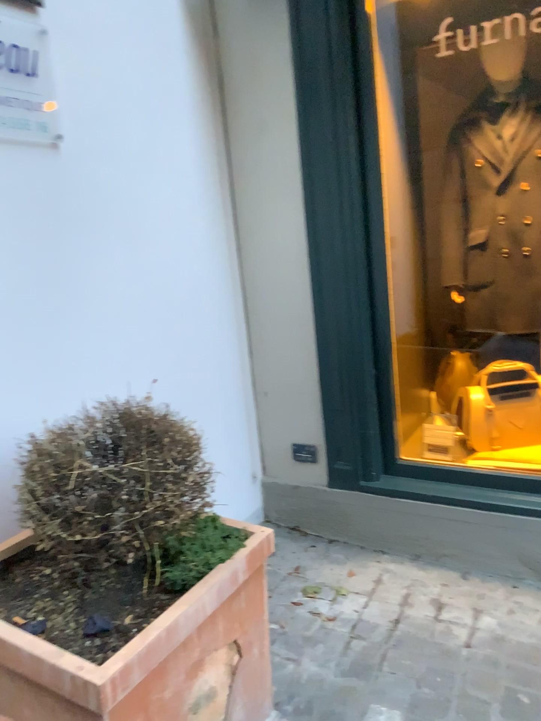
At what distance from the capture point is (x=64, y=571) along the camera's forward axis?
4.25ft

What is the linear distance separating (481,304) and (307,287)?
758mm

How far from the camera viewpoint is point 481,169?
241 cm

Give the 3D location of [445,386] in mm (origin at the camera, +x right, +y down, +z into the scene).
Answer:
(797, 151, 2699)

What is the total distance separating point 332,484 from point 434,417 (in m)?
0.62

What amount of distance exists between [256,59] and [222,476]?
1610 millimetres

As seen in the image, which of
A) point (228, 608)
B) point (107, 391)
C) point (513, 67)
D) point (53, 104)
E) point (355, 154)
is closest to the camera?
point (228, 608)

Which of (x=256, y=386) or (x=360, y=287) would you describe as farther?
(x=256, y=386)

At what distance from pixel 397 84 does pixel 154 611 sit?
3317 millimetres

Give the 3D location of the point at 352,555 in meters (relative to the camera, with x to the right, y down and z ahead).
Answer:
(0.32, 0.78, 2.29)

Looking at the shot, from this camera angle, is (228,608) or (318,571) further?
(318,571)

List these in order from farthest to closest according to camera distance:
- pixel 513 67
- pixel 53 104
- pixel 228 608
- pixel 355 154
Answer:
pixel 513 67
pixel 355 154
pixel 53 104
pixel 228 608

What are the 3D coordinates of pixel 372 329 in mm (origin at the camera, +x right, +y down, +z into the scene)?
(387, -87, 2246)

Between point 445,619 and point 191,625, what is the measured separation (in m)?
1.08

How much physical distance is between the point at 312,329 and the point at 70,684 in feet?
5.17

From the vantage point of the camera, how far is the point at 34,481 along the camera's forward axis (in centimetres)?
116

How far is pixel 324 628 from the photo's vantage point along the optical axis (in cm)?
187

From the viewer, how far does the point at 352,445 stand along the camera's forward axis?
2371mm

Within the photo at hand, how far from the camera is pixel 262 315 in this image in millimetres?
2441

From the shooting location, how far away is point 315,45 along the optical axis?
2092mm

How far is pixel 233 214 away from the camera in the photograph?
2.37m

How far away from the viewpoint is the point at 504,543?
2.07 m

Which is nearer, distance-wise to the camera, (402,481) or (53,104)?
(53,104)
